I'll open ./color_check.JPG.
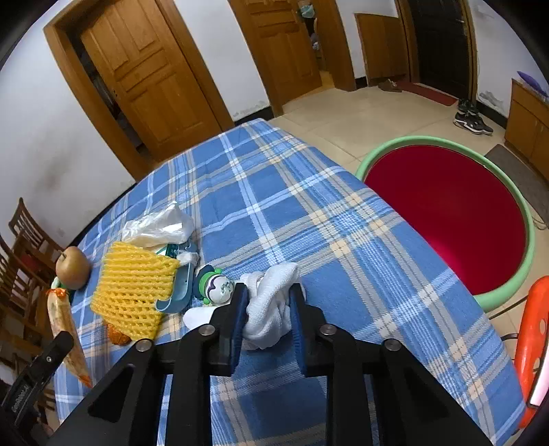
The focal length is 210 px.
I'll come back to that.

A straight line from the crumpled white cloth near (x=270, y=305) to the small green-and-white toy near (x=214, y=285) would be 5.1 cm long.
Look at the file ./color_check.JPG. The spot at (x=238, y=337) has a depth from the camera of 8.3 cm.
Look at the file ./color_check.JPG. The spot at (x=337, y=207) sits 18.2 cm from the camera.
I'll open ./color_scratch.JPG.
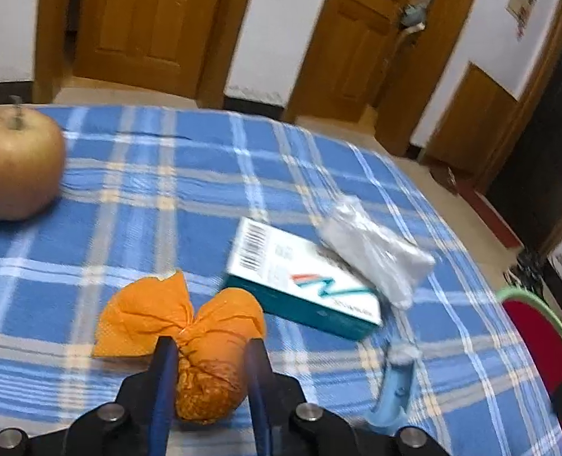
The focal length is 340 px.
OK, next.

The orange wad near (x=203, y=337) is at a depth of 11.6 cm.
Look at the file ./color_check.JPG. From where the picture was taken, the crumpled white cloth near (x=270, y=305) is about 10.6 cm away.
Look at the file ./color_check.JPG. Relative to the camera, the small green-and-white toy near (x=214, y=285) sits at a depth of 13.9 cm.
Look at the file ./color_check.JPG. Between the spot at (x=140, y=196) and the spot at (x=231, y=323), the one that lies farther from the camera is the spot at (x=140, y=196).
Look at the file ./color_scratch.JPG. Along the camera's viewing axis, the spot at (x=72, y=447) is 5.2 cm out.
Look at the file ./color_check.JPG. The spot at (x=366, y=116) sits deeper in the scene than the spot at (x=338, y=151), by 17.6 cm.
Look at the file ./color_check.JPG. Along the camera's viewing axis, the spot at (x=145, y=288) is 16.0 cm out.
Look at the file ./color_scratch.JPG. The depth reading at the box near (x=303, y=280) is 18.1 cm.
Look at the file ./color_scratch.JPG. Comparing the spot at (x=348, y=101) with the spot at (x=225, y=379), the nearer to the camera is the spot at (x=225, y=379).
